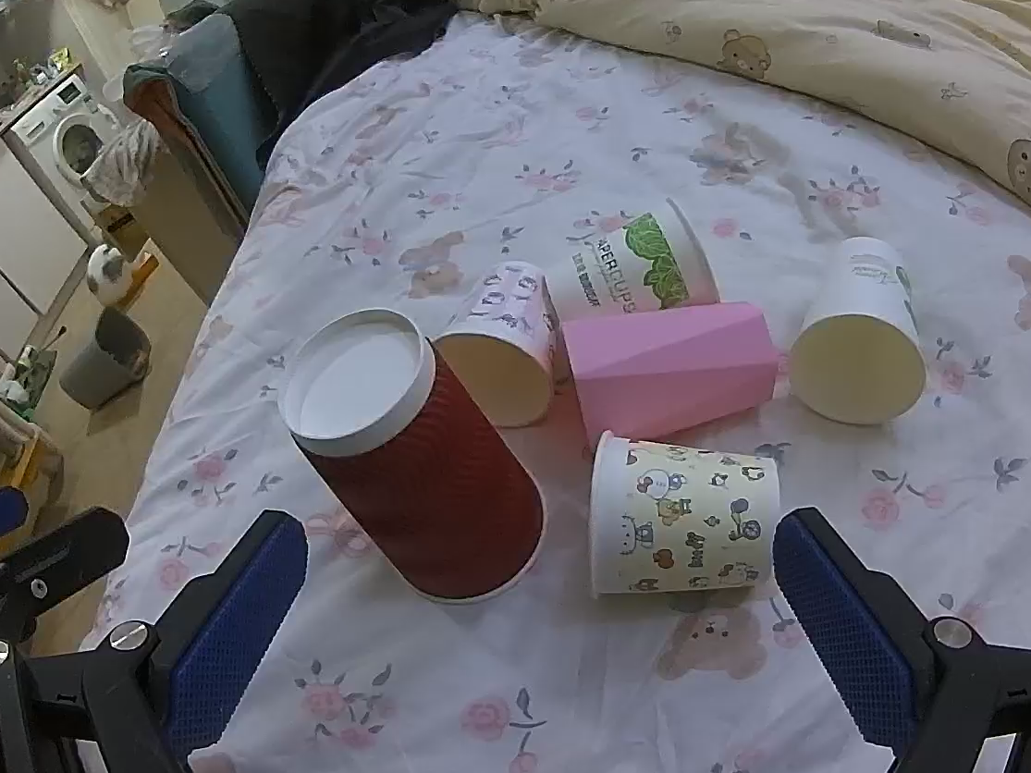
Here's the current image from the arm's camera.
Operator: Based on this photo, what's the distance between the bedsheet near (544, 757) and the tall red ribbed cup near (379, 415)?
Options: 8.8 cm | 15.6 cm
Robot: 15.6 cm
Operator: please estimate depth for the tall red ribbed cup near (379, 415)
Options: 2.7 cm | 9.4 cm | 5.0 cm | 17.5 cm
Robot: 17.5 cm
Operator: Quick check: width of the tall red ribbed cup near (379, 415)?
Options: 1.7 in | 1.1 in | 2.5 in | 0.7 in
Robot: 2.5 in
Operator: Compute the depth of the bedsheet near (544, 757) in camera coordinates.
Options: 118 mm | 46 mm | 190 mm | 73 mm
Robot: 190 mm
